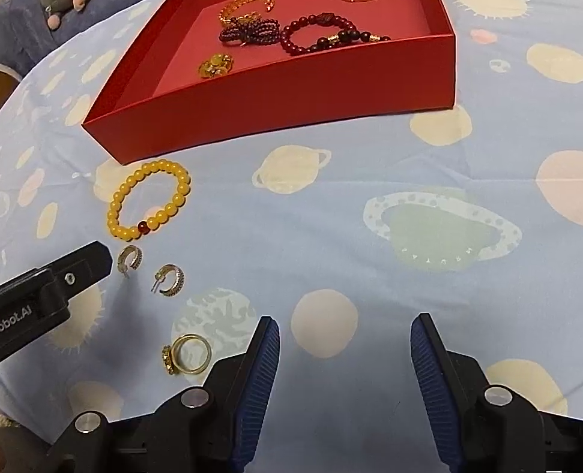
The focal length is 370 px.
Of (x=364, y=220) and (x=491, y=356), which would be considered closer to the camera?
(x=491, y=356)

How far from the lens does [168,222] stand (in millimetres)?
217

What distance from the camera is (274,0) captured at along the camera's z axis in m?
0.319

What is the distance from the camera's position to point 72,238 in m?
0.247

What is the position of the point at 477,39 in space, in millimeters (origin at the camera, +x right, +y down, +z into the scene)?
(125, -139, 209)

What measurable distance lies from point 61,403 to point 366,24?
34.3 cm

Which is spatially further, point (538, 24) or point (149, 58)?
point (149, 58)

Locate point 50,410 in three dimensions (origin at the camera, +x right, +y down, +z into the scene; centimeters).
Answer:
(-16.2, 11.1, 18.6)

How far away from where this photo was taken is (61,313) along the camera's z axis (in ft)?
0.412

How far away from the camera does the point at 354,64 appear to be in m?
0.170

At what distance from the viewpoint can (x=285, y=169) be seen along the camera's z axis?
0.204m

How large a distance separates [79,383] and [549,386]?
0.244 metres

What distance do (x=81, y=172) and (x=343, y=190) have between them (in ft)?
0.769

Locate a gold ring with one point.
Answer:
[189,352]

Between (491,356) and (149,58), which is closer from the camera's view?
(491,356)

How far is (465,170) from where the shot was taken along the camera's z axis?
0.551ft

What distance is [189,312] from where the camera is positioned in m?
0.183

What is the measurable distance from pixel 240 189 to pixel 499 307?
148 mm
